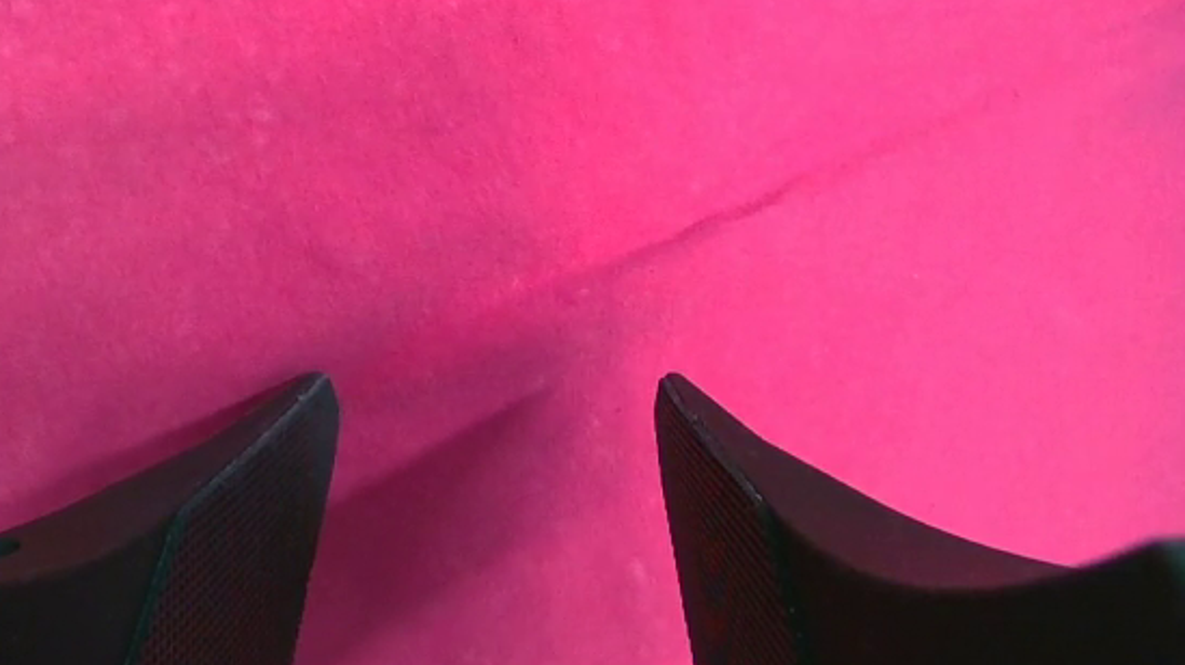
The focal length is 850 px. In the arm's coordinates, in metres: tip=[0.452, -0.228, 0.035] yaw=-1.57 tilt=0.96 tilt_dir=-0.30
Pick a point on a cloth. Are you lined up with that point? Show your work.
Cloth: pixel (488, 89)
Spot straight below the gripper: (464, 384)
Offset right in the picture ≈ 0.004 m
Offset up in the picture ≈ 0.057 m
Picture right, in the arm's axes = (cos(yaw), sin(yaw)) = (cos(-1.57), sin(-1.57)) = (0.001, -1.000)
Picture up, in the arm's axes = (-sin(yaw), cos(yaw)) = (1.000, 0.001)
Move = offset right × picture right + offset up × picture up = 0.004 × (0.001, -1.000) + 0.057 × (1.000, 0.001) = (0.057, -0.004) m
Goal = tip + move = (0.452, -0.228) + (0.057, -0.004) = (0.509, -0.232) m
Distance to move = √(0.057² + (-0.004)²) = 0.057 m
Lined up (within 0.02 m)? 0.057 ≥ 0.02, so no
